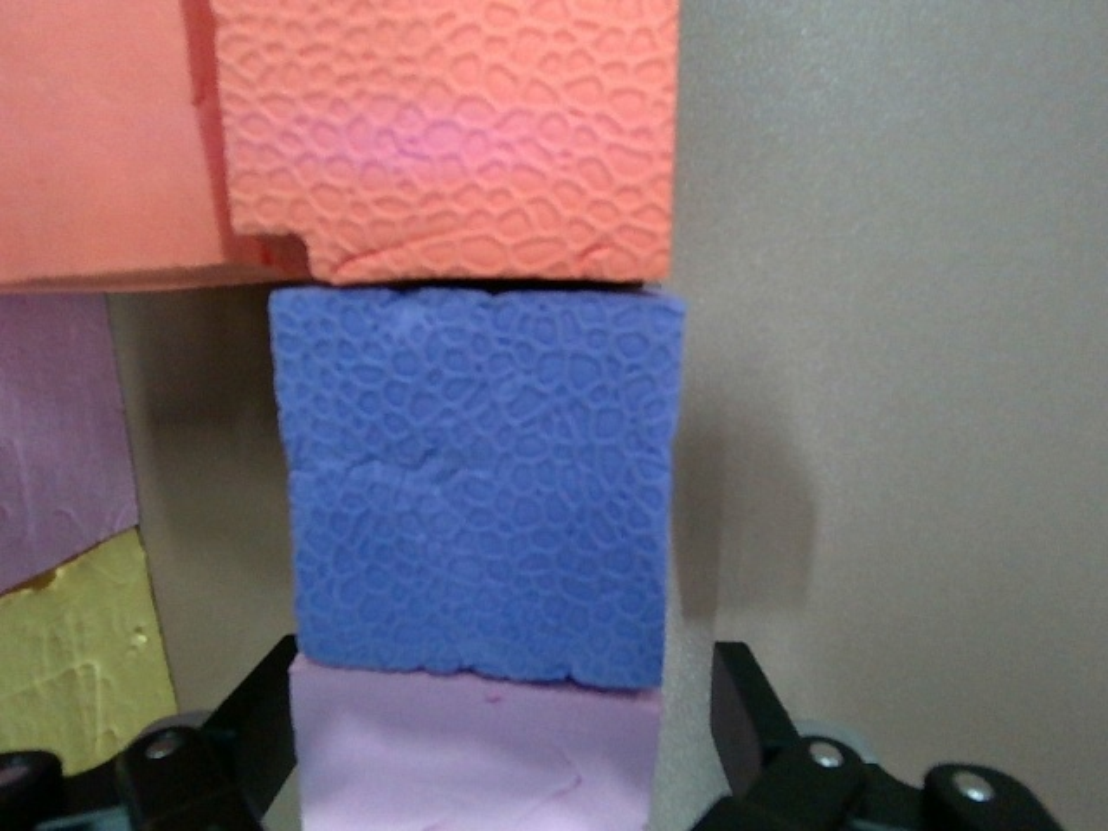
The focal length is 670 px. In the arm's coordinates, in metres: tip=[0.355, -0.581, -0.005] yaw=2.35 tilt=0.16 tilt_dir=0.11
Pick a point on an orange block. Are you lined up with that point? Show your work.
Orange block: at (456, 135)
Where the gripper would land: (519, 668)
Offset right in the image ≈ 0.006 m (measured parallel to the ground, though from here the point appears left of the landing spot)
Offset up in the image ≈ 0.112 m
Image right, in the arm's axes = (cos(yaw), sin(yaw)) = (cos(2.35), sin(2.35)) = (-0.703, 0.711)
Image up, in the arm's axes = (-sin(yaw), cos(yaw)) = (-0.711, -0.703)
Move = offset right × image right + offset up × image up = 0.006 × (-0.703, 0.711) + 0.112 × (-0.711, -0.703) = (-0.084, -0.074) m
New position = tip + move = (0.355, -0.581) + (-0.084, -0.074) = (0.271, -0.655) m
Length of the move = √((-0.084)² + (-0.074)²) = 0.112 m
Lined up (within 0.02 m)? 0.112 ≥ 0.02, so no
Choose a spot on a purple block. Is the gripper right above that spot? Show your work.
Purple block: at (480, 748)
Where the gripper would land: (519, 668)
Offset right in the image ≈ 0.004 m
Offset up in the image ≈ 0.024 m (measured parallel to the ground, though from here the point appears below the landing spot)
Image right, in the arm's axes = (cos(yaw), sin(yaw)) = (cos(2.35), sin(2.35)) = (-0.703, 0.711)
Image up, in the arm's axes = (-sin(yaw), cos(yaw)) = (-0.711, -0.703)
Move = offset right × image right + offset up × image up = 0.004 × (-0.703, 0.711) + 0.024 × (-0.711, -0.703) = (-0.020, -0.014) m
New position = tip + move = (0.355, -0.581) + (-0.020, -0.014) = (0.335, -0.595) m
Length of the move = √((-0.020)² + (-0.014)²) = 0.024 m
Lined up (within 0.02 m)? 0.024 ≥ 0.02, so no
